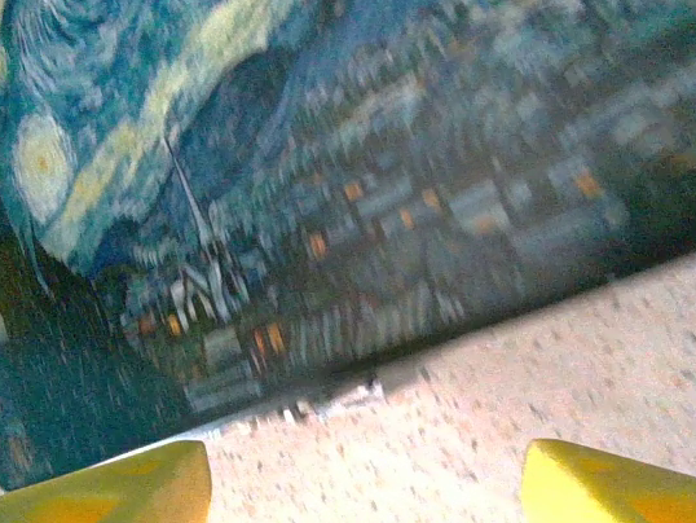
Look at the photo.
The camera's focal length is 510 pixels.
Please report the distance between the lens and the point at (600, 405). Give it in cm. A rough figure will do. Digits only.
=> 15
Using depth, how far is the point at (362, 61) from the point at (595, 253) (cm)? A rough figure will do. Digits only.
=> 5
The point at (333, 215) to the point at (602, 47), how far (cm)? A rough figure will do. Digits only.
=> 5
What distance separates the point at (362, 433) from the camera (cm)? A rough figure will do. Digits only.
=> 20
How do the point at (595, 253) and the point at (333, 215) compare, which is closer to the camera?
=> point at (595, 253)
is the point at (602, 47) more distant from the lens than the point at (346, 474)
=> No.
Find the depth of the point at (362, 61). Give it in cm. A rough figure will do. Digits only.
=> 9
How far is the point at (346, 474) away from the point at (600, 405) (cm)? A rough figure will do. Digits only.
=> 10
